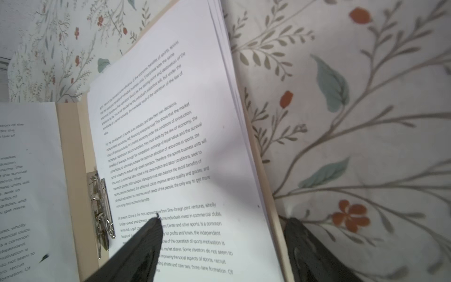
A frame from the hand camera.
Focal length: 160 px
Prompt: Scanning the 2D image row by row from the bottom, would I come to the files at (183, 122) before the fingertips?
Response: no

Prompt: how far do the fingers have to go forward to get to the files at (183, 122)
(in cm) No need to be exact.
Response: 6 cm

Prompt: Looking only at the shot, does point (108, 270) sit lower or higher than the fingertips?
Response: lower

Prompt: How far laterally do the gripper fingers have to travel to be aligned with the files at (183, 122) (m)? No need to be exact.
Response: left 0.03 m

